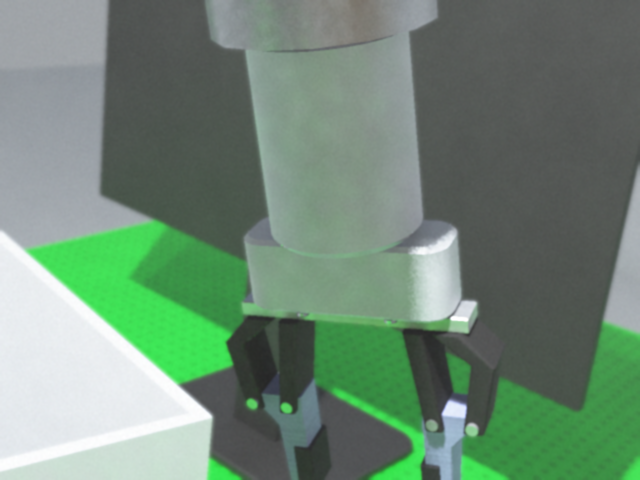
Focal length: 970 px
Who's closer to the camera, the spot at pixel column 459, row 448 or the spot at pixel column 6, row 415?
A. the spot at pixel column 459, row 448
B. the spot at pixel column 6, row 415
A.
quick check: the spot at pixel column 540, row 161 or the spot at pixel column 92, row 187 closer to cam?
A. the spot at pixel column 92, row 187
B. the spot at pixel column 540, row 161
B.
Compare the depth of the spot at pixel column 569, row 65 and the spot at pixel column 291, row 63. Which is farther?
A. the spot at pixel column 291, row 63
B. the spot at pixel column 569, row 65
B.
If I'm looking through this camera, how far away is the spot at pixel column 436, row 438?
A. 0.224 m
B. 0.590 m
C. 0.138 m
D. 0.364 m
D.
